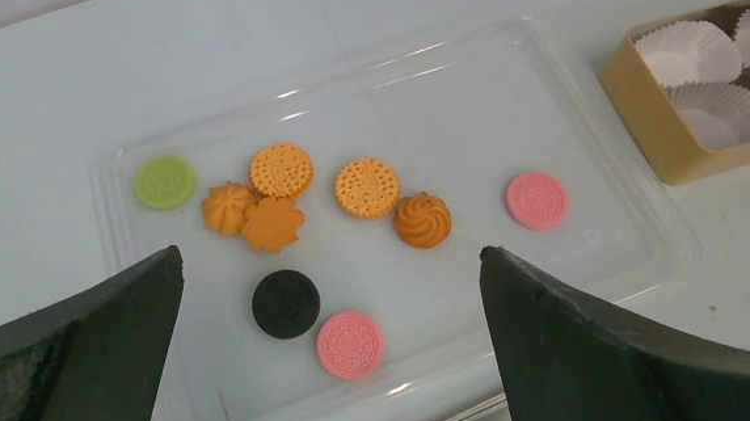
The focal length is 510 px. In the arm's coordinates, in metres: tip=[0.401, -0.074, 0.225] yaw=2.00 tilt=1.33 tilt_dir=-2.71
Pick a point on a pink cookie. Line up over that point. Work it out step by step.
Pink cookie: at (349, 336)
Going straight down, the gripper lands at: (346, 364)
Offset right in the picture ≈ 0.002 m
Offset up in the picture ≈ 0.018 m
Picture right, in the arm's axes = (cos(yaw), sin(yaw)) = (cos(2.00), sin(2.00)) = (-0.416, 0.909)
Picture up, in the arm's axes = (-sin(yaw), cos(yaw)) = (-0.909, -0.416)
Move = offset right × picture right + offset up × picture up = 0.002 × (-0.416, 0.909) + 0.018 × (-0.909, -0.416) = (-0.017, -0.006) m
New position = tip + move = (0.401, -0.074) + (-0.017, -0.006) = (0.384, -0.080) m
Length of the move = √((-0.017)² + (-0.006)²) = 0.018 m
Lined up to begin with (within 0.02 m)? 0.018 < 0.02, so yes
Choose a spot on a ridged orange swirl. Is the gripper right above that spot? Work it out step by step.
Ridged orange swirl: at (422, 218)
Going straight down, the gripper lands at: (346, 364)
Offset right in the picture ≈ 0.056 m
Offset up in the picture ≈ 0.098 m
Picture right, in the arm's axes = (cos(yaw), sin(yaw)) = (cos(2.00), sin(2.00)) = (-0.416, 0.909)
Picture up, in the arm's axes = (-sin(yaw), cos(yaw)) = (-0.909, -0.416)
Move = offset right × picture right + offset up × picture up = 0.056 × (-0.416, 0.909) + 0.098 × (-0.909, -0.416) = (-0.112, 0.010) m
New position = tip + move = (0.401, -0.074) + (-0.112, 0.010) = (0.289, -0.064) m
Length of the move = √((-0.112)² + 0.010²) = 0.112 m
Lined up (within 0.02 m)? 0.112 ≥ 0.02, so no
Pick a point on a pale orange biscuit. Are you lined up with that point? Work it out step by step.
Pale orange biscuit: at (366, 188)
Going straight down, the gripper lands at: (346, 364)
Offset right in the picture ≈ 0.017 m
Offset up in the picture ≈ 0.123 m
Picture right, in the arm's axes = (cos(yaw), sin(yaw)) = (cos(2.00), sin(2.00)) = (-0.416, 0.909)
Picture up, in the arm's axes = (-sin(yaw), cos(yaw)) = (-0.909, -0.416)
Move = offset right × picture right + offset up × picture up = 0.017 × (-0.416, 0.909) + 0.123 × (-0.909, -0.416) = (-0.119, -0.036) m
New position = tip + move = (0.401, -0.074) + (-0.119, -0.036) = (0.282, -0.110) m
Length of the move = √((-0.119)² + (-0.036)²) = 0.124 m
Lined up (within 0.02 m)? 0.124 ≥ 0.02, so no
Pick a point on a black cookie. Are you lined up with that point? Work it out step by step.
Black cookie: at (285, 299)
Going straight down, the gripper lands at: (346, 364)
Offset right in the picture ≈ -0.040 m
Offset up in the picture ≈ 0.042 m
Picture right, in the arm's axes = (cos(yaw), sin(yaw)) = (cos(2.00), sin(2.00)) = (-0.416, 0.909)
Picture up, in the arm's axes = (-sin(yaw), cos(yaw)) = (-0.909, -0.416)
Move = offset right × picture right + offset up × picture up = -0.040 × (-0.416, 0.909) + 0.042 × (-0.909, -0.416) = (-0.022, -0.054) m
New position = tip + move = (0.401, -0.074) + (-0.022, -0.054) = (0.379, -0.128) m
Length of the move = √((-0.022)² + (-0.054)²) = 0.058 m
Lined up (within 0.02 m)? 0.058 ≥ 0.02, so no
